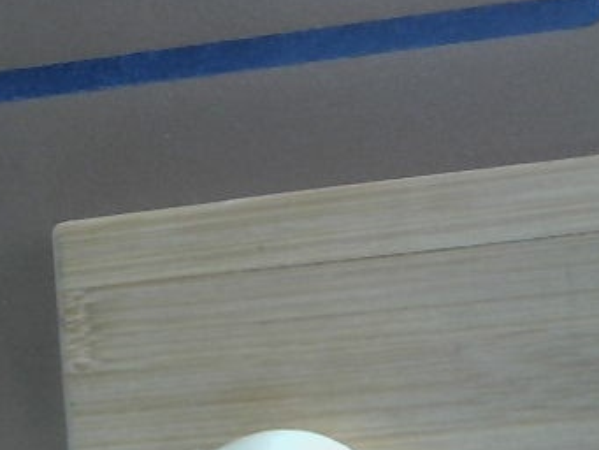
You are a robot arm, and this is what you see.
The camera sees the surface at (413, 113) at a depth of 24 centimeters.
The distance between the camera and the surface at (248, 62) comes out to 24 centimeters.
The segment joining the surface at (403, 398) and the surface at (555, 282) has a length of 5 centimeters.
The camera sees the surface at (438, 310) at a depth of 21 centimeters.
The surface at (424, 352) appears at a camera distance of 21 centimeters.
